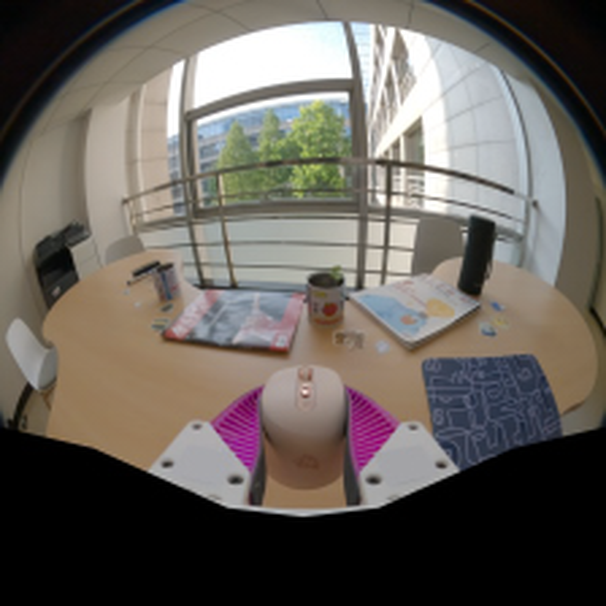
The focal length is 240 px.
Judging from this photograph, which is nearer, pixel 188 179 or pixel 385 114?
pixel 385 114

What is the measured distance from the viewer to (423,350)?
14.82 inches

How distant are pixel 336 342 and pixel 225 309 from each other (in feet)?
0.860

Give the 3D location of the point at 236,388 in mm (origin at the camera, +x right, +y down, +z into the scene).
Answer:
(-100, 130, 331)

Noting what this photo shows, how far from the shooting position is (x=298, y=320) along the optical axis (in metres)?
0.475

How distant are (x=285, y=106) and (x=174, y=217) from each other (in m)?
1.488

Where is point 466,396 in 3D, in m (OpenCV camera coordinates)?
(0.247, 0.142, 0.272)

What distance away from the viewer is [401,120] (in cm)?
127.7

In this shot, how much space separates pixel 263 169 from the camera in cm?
159.4

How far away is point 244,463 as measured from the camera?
6.9cm

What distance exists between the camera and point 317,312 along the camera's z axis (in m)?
0.441

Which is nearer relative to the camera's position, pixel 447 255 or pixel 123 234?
pixel 447 255

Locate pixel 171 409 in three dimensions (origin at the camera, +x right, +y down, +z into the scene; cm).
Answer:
(-19.6, 16.0, 28.5)

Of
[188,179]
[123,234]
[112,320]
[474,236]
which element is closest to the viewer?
[474,236]

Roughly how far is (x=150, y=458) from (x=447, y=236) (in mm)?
1531

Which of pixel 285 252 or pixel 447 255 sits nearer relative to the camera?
pixel 447 255

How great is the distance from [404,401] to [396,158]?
1.716 metres

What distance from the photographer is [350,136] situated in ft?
4.474

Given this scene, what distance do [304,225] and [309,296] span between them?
145.7 centimetres

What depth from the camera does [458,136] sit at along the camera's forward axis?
4.705 feet

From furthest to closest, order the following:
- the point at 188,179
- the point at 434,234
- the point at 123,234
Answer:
1. the point at 123,234
2. the point at 188,179
3. the point at 434,234

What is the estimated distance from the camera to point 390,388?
315 millimetres

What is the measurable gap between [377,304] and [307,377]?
40.5 cm
